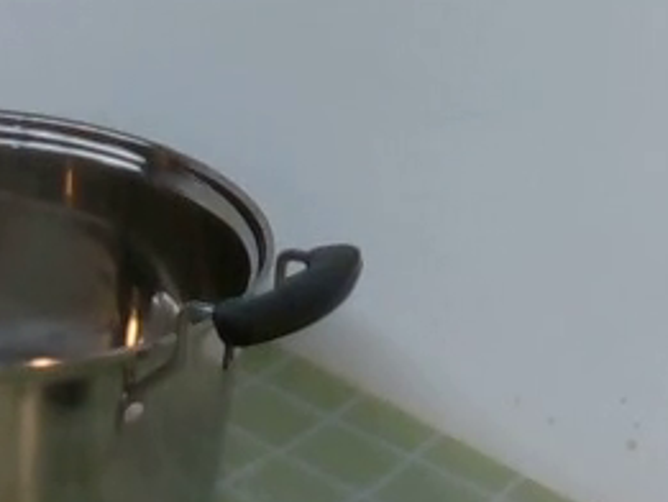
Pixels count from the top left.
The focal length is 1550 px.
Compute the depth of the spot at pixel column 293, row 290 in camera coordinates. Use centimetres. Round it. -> 54cm
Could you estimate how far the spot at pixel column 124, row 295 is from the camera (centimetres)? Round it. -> 70cm
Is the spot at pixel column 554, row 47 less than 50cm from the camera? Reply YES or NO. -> NO
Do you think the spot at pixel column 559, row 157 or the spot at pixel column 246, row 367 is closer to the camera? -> the spot at pixel column 559, row 157
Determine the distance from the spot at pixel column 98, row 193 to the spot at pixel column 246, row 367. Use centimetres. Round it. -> 14cm
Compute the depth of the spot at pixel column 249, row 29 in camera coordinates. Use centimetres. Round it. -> 75cm
